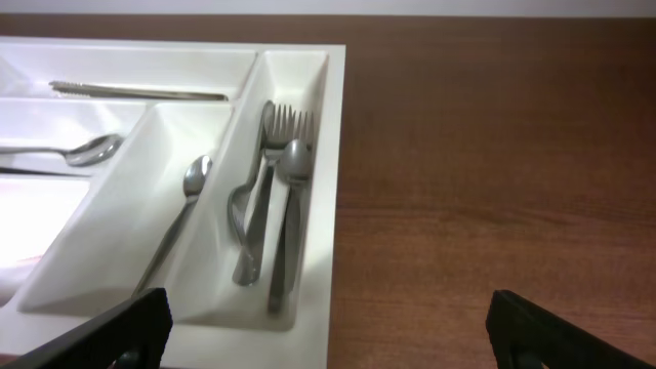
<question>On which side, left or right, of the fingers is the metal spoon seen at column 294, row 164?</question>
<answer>Left.</answer>
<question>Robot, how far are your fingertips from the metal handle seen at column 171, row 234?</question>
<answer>8 inches.</answer>
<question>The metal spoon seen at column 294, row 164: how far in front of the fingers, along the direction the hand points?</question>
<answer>8 inches.</answer>
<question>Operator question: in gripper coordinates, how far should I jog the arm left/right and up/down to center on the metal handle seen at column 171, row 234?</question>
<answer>5 inches to the left / 3 inches down.</answer>
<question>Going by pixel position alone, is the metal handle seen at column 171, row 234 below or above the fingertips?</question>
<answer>Above.</answer>
